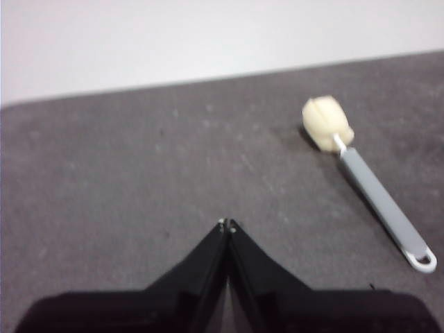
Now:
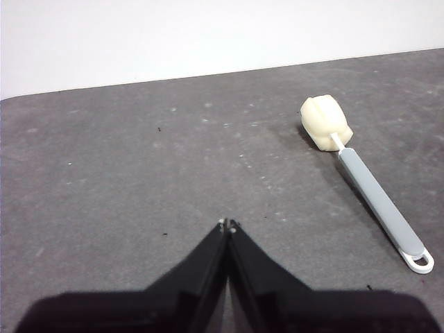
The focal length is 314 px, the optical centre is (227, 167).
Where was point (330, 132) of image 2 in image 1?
[331, 133]
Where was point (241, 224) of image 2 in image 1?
[242, 224]
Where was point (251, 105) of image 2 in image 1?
[253, 107]
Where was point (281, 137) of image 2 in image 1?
[283, 138]
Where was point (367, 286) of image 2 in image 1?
[369, 285]
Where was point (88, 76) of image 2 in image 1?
[90, 80]
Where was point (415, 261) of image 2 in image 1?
[417, 260]
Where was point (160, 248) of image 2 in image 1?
[162, 248]
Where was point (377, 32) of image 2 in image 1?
[377, 35]
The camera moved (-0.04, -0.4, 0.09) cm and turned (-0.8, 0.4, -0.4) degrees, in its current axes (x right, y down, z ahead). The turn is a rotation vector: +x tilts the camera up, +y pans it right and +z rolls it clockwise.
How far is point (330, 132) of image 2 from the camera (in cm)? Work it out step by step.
Match in image 1: (331, 133)
Lens distortion: small
Corrected for the turn = (331, 133) rotated by (0.8, -0.4, 0.4) degrees = (329, 129)
Parallax in y = 129 - 132 = -3 px, too small to triangulate
Depth ≈ 40.8 cm
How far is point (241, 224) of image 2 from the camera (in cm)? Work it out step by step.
Match in image 1: (242, 224)
Lens distortion: small
Corrected for the turn = (242, 224) rotated by (0.8, -0.4, 0.4) degrees = (239, 220)
Parallax in y = 220 - 224 = -4 px, too small to triangulate
Depth ≈ 31.1 cm
